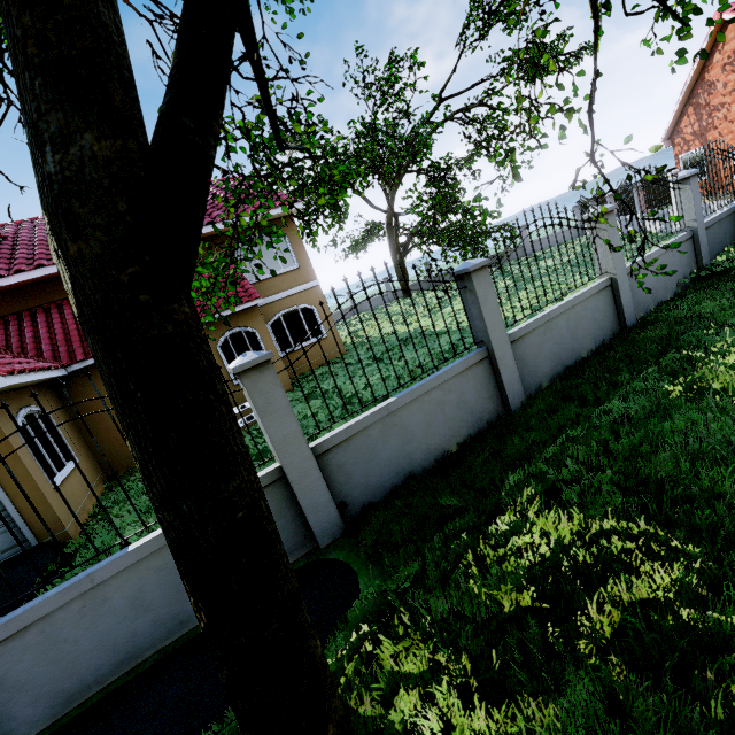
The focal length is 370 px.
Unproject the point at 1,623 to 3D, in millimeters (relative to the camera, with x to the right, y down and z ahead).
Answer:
(-3313, 2314, 3328)

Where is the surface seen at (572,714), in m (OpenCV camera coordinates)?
(1.20, 2.04, 2.16)

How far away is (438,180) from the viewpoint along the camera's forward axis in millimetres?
30047

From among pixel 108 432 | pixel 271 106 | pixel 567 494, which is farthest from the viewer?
pixel 108 432

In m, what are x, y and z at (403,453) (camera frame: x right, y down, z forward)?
(0.52, 1.23, 5.30)

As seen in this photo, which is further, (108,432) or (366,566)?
(108,432)

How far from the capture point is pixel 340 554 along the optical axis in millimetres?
4406

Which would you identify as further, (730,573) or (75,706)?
(75,706)

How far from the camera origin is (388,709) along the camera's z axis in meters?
2.67

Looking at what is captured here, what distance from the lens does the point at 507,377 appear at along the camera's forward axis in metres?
6.04

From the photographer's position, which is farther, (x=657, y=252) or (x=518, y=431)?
(x=657, y=252)

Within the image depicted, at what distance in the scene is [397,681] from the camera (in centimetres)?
274

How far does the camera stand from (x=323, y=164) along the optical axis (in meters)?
5.33

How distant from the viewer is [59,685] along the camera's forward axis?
354 cm

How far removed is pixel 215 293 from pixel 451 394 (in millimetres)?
4651

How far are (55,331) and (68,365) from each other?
1512 mm

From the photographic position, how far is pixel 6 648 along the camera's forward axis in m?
3.35

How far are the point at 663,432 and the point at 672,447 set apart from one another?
0.59 meters

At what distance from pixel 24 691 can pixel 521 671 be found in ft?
14.6

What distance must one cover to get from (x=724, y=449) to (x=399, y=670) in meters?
3.78

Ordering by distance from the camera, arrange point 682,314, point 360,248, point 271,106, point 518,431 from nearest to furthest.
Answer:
point 271,106 < point 518,431 < point 682,314 < point 360,248

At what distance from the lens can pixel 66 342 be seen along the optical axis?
1020 centimetres

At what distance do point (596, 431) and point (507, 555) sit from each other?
2.52 metres
